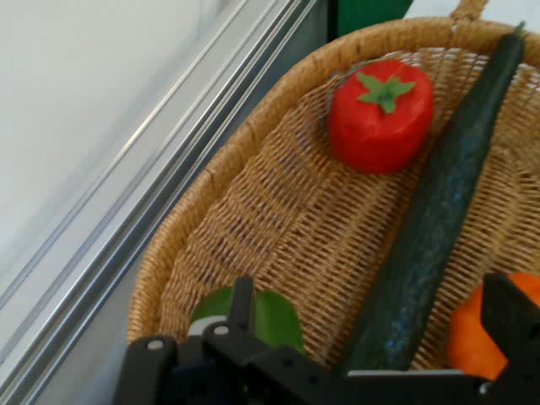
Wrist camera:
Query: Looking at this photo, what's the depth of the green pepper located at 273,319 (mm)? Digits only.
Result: 278
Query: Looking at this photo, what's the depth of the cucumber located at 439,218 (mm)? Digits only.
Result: 310
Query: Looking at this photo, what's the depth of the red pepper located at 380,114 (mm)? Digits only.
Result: 330
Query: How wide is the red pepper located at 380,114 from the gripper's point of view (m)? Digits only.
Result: 0.068
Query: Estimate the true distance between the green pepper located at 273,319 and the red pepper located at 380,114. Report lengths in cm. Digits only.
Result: 14.8
